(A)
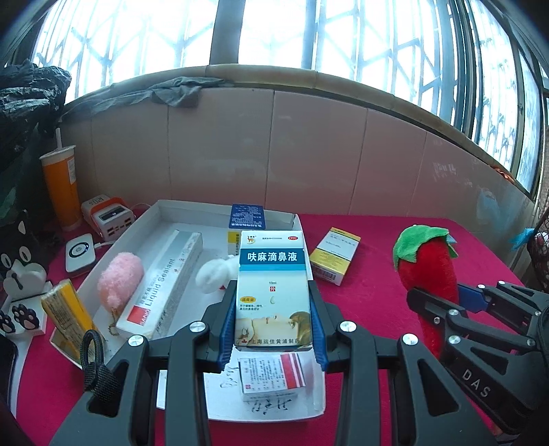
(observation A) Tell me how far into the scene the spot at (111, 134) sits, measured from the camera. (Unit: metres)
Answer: 0.307 metres
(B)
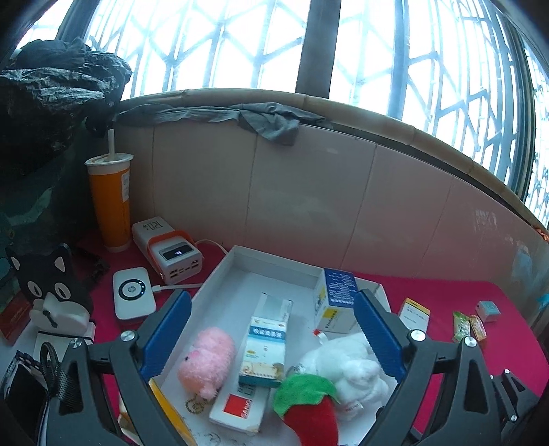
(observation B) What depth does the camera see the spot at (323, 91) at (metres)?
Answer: 0.372 metres
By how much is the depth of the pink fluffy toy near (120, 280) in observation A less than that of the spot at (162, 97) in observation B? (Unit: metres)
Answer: 0.135 metres
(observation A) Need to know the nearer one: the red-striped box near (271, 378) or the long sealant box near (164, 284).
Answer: The red-striped box
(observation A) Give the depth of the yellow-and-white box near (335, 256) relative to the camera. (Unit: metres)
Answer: 0.295 metres
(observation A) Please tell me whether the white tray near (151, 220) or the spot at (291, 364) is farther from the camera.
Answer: The white tray near (151, 220)
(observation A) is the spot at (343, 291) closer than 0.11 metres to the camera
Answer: No
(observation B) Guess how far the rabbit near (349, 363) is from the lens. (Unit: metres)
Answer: 0.166 metres
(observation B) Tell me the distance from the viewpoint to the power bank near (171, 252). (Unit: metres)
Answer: 0.293 metres
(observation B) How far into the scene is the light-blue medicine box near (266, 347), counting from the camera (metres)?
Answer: 0.171 metres
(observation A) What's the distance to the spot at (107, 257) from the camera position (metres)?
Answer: 0.209 metres
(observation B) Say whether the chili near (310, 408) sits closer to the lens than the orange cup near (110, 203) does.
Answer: Yes
